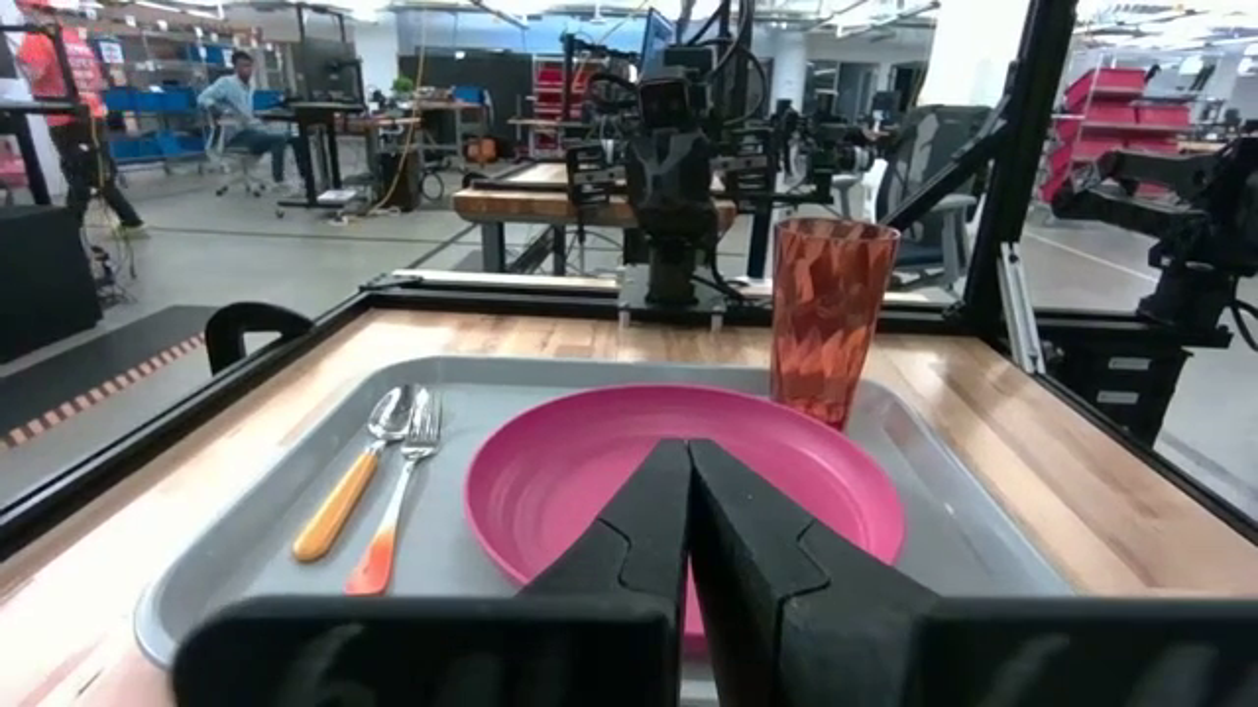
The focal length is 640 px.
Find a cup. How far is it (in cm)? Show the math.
Position in the image: (836, 254)
Edge pixels: (773, 306), (872, 331)
Size in pixels = sqrt((872 - 773)^2 + (331 - 306)^2) = 102 px
Physical size ≈ 7.5 cm
Distance = focal length * physical size / size in pixels = 640 * 7.5 / 102 = 47.1 cm
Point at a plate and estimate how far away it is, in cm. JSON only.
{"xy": [557, 460], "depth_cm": 43.2}
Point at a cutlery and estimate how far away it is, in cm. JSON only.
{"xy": [390, 415], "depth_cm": 48.2}
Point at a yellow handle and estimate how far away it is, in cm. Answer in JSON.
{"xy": [325, 523], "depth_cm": 37.0}
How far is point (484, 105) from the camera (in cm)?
509.7
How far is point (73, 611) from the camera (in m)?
0.311
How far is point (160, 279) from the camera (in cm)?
350.2
